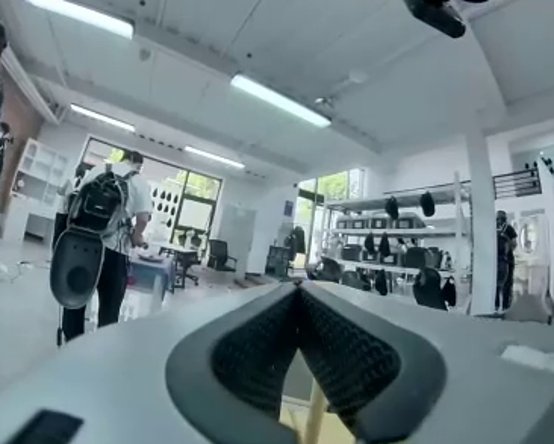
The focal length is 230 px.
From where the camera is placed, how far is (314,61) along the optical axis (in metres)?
1.874

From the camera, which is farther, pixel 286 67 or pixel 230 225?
pixel 230 225

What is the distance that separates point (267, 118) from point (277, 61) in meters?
1.258

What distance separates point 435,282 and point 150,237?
550.1cm

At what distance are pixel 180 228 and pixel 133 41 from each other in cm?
416.6

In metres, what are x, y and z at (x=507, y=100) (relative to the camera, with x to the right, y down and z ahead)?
(2.642, -1.229, 1.608)

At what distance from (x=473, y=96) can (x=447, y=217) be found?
4842mm

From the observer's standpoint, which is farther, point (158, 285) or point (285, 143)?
point (285, 143)

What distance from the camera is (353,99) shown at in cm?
236.4

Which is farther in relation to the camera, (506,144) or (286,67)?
(506,144)

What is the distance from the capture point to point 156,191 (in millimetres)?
5236

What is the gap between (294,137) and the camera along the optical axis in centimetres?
365.5

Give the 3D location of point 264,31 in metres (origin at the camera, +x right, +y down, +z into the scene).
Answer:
(-0.155, -1.684, 1.599)

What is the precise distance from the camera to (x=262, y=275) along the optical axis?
6.298 m

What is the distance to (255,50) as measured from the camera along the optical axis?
1868mm

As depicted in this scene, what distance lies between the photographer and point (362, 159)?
153.16 inches

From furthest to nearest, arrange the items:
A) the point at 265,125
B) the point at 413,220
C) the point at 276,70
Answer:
the point at 265,125, the point at 413,220, the point at 276,70

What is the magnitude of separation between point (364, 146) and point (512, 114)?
203.9 centimetres

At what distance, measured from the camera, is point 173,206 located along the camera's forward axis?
541.3 cm

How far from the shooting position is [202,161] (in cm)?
539.0

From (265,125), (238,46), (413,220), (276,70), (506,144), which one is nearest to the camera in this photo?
(238,46)

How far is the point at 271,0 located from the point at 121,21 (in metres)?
1.268

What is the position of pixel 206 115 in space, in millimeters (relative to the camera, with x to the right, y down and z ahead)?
(-1186, -1677, 3404)
